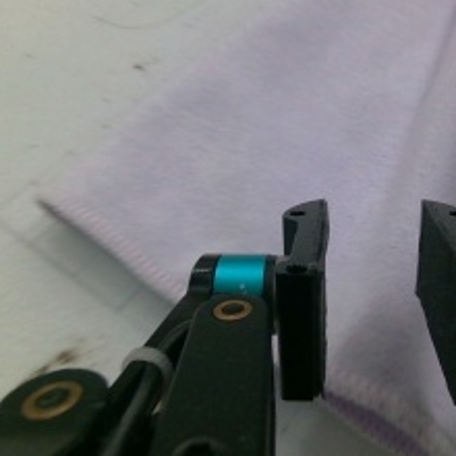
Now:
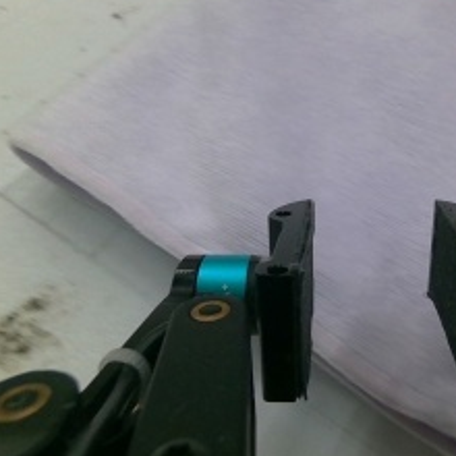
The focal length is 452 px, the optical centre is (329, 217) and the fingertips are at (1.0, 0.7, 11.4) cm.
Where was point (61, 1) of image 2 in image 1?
[85, 50]
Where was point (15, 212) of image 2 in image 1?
[44, 263]
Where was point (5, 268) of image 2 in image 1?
[36, 319]
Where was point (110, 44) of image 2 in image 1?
[132, 95]
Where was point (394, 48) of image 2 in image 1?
[377, 103]
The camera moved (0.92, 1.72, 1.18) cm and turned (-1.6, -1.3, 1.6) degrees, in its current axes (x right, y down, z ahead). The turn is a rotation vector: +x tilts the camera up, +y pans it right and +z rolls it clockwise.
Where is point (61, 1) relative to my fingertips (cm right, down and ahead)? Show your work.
Same point in image 1: (85, 50)
Lens distortion: small
Corrected for the turn = (85, 50) rotated by (1.6, 1.3, -1.6) degrees = (91, 44)
Disparity in y = 44 - 1 = 43 px
Pixels from centre = 44 - 217 = -173 px
Depth = (focal length × move down - pixels from centre × move ahead) / disparity = (452 × 1.72 - (-173) × 1.18) / 43 = (777.44 - (-204.14)) / 43 = 981.58 / 43 = 22.8 cm
Right of the camera ≈ -13.7 cm
Down from the camera ≈ -11.1 cm
From the fingertips = (right, down, depth) - fingertips = (-13.7, -11.1, 22.8) - (1.0, 0.7, 11.4) = (-14.7, -11.8, 11.4) cm
Would the fingertips close on that exact spot? no
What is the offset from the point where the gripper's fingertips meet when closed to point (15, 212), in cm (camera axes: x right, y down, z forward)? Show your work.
Same point in image 1: (44, 263)
Lens distortion: small
Corrected for the turn = (44, 263) rotated by (1.6, 1.3, -1.6) degrees = (60, 257)
Disparity in x = 60 - 15 = 45 px
Pixels from centre = 60 - 329 = -269 px
Depth = (focal length × move right - pixels from centre × move ahead) / disparity = (452 × 0.92 - (-269) × 1.18) / 45 = (415.84 - (-317.42)) / 45 = 733.26 / 45 = 16.3 cm
Right of the camera ≈ -11.5 cm
Down from the camera ≈ -0.2 cm
From the fingertips = (right, down, depth) - fingertips = (-11.5, -0.2, 16.3) - (1.0, 0.7, 11.4) = (-12.5, -0.9, 4.9) cm
Would the fingertips close on that exact spot? no
